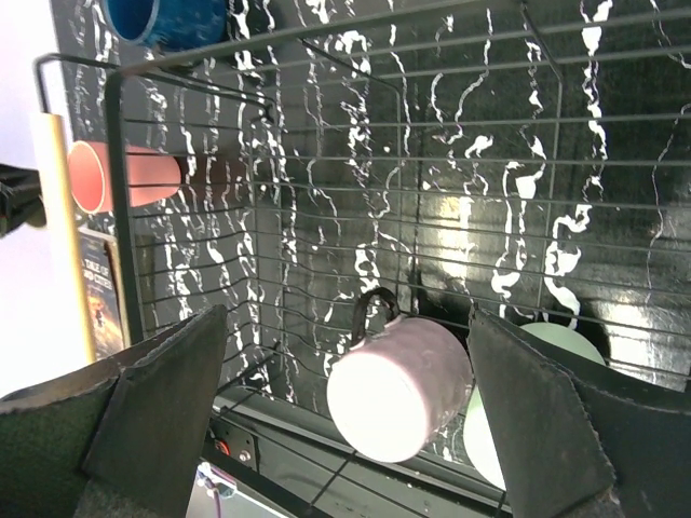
**Question:** quick check: point (329, 419) or point (333, 121) closer to cam?
**Answer:** point (333, 121)

**Question:** How much distance separates the camera from point (113, 28)? [centimeters]
**Answer:** 41.3cm

**Question:** Does point (100, 419) lie farther from the camera than point (517, 146)?
**Answer:** no

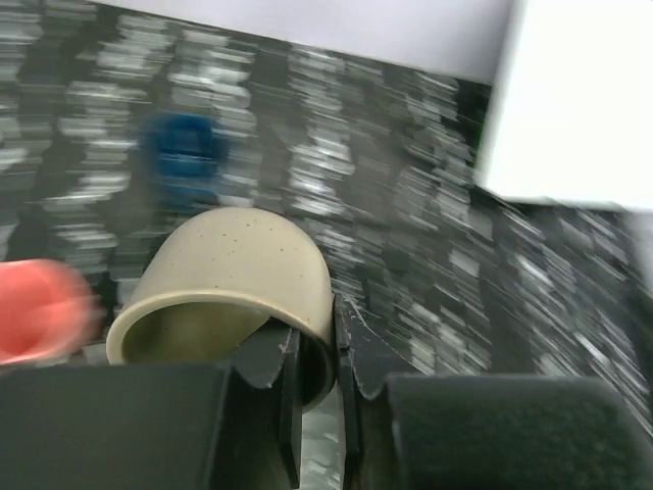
**Question:** quick check: point (55, 106) or point (253, 286) closer to cam?
**Answer:** point (253, 286)

**Question:** How much distance separates the camera from point (179, 66)? [centimeters]
**Answer:** 52.8cm

**Question:** Does point (360, 132) lie farther from the camera than point (48, 272)?
**Answer:** yes

